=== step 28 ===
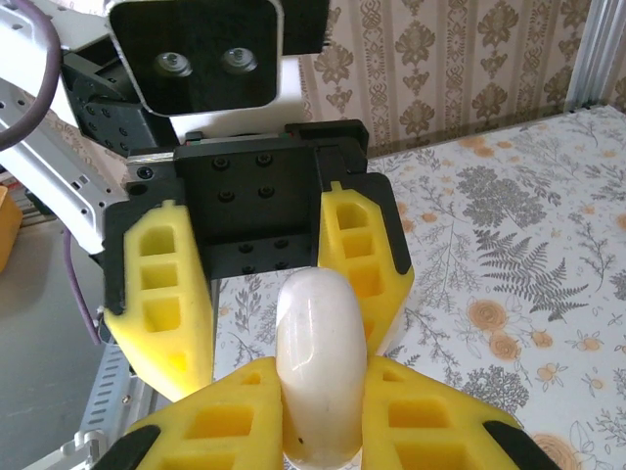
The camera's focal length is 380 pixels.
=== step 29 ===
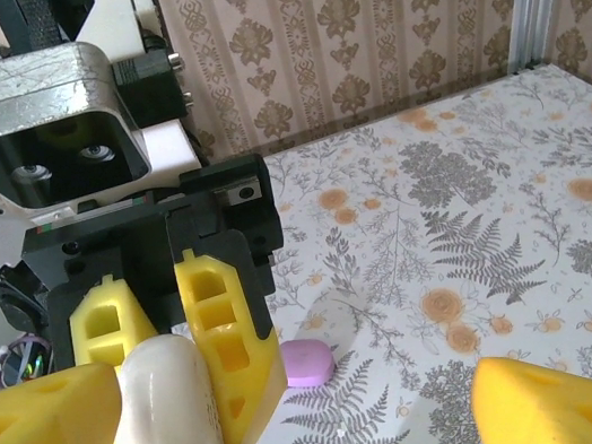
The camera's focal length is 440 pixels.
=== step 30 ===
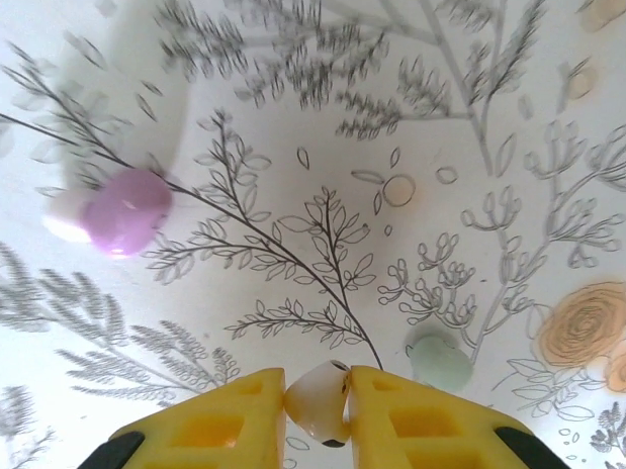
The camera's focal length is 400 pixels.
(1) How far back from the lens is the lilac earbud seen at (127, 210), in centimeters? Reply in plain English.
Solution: Its depth is about 8.3cm.
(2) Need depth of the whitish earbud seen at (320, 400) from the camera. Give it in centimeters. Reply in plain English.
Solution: Somewhere near 8.4cm.
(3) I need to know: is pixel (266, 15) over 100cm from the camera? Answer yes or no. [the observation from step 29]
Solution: no
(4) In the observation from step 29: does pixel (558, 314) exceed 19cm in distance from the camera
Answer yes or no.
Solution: yes
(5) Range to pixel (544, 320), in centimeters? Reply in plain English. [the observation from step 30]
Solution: Maybe 13.9cm.
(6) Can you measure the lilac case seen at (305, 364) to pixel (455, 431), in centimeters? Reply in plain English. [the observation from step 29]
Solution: I'd say 13.8cm.
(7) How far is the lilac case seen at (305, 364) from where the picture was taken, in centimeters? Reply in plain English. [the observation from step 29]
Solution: That's 41.2cm.
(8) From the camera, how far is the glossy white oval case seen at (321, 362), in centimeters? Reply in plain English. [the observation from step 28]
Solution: It's roughly 7.6cm from the lens.
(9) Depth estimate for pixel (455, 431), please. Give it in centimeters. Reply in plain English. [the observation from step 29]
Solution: It's roughly 36.6cm from the lens.
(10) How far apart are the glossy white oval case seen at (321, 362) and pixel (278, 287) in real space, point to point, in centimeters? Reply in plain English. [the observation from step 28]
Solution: 44.8cm
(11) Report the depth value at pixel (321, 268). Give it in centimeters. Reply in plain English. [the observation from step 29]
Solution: Roughly 52.3cm from the viewpoint.
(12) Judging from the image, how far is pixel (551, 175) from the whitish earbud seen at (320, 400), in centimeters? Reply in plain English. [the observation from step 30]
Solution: Straight line: 9.1cm.
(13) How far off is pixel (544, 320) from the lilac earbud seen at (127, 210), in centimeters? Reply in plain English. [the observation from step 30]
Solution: The distance is about 13.8cm.
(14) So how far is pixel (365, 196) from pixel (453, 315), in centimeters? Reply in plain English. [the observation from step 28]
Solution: They're about 34.9cm apart.
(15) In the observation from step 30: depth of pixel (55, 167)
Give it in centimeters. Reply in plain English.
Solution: Around 8.9cm.
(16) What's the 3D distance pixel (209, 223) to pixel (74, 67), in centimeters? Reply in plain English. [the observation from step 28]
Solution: Around 14.1cm.
